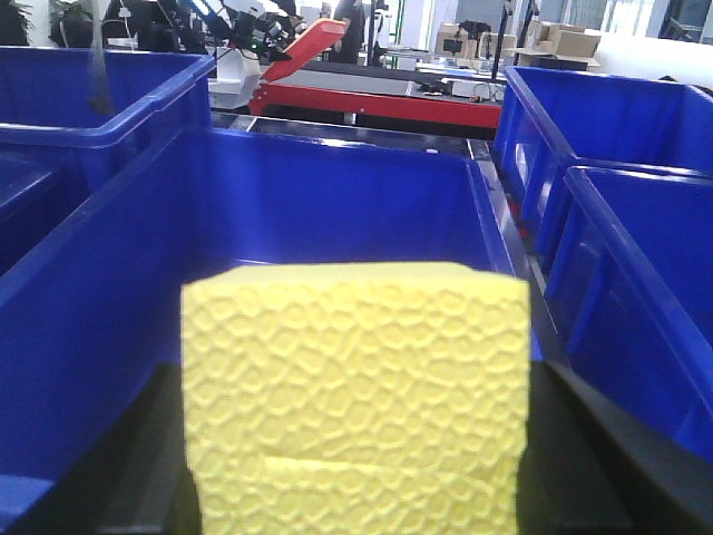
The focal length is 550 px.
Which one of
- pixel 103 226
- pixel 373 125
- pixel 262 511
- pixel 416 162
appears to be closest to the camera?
pixel 262 511

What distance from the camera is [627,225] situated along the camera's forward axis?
65.7 centimetres

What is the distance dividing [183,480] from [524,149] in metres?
0.905

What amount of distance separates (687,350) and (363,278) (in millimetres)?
364

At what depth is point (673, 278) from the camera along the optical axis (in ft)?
2.223

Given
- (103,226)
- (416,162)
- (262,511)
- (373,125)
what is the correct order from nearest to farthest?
(262,511) < (103,226) < (416,162) < (373,125)

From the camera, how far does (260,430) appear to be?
0.087 metres

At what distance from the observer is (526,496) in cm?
8.6

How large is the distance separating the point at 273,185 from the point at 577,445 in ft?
1.964

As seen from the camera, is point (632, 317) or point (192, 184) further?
point (192, 184)

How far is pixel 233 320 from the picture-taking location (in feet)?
0.281

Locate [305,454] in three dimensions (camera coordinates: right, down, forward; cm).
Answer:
(-0.8, 3.3, 8.9)

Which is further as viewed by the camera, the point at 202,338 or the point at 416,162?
the point at 416,162

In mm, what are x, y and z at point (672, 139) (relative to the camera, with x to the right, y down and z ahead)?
(616, -213, 1083)

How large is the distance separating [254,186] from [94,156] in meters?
0.183

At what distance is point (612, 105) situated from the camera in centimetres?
108.6

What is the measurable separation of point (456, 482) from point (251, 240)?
0.621 meters

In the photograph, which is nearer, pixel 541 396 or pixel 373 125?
pixel 541 396

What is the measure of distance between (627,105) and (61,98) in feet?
3.298

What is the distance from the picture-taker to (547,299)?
2.172ft

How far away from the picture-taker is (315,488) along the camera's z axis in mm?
89

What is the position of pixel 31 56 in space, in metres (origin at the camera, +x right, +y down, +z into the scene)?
(-0.478, -0.285, 0.818)

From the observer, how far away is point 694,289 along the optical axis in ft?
2.240
